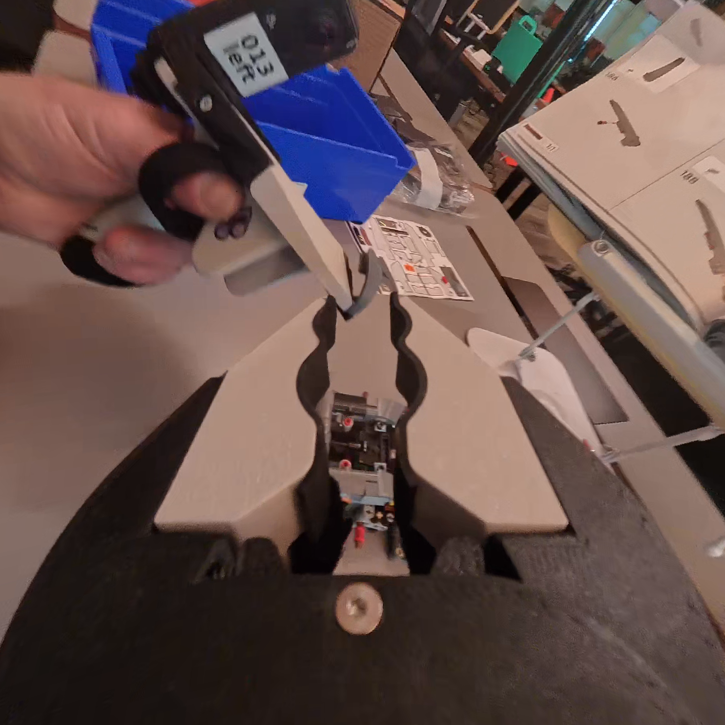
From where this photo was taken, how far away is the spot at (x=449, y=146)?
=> 26.8 in
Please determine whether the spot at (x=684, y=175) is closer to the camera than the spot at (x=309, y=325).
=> no
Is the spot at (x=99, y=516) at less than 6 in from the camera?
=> yes
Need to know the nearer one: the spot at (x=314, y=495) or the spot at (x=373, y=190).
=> the spot at (x=314, y=495)
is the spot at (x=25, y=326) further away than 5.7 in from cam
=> yes
